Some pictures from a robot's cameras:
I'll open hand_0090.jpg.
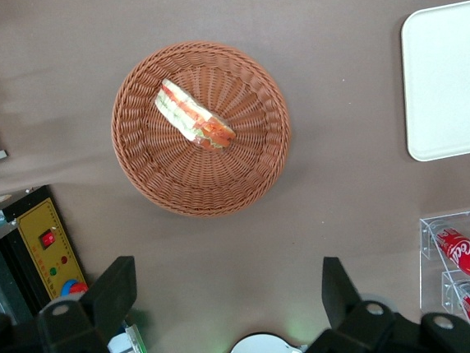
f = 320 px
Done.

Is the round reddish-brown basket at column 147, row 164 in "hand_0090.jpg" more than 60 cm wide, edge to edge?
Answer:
no
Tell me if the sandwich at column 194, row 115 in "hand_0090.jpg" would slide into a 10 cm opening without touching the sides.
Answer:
yes
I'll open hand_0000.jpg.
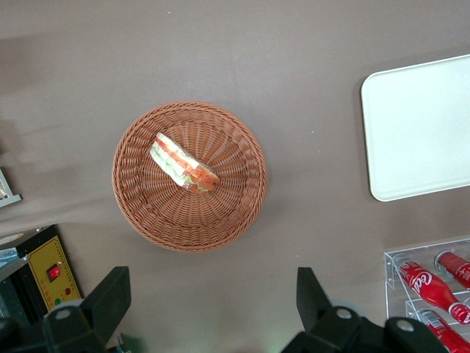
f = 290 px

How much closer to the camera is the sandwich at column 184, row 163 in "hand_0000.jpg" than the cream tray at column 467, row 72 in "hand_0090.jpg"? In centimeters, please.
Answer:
8.9 cm
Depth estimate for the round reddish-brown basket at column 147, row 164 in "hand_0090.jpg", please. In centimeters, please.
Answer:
about 56.9 cm
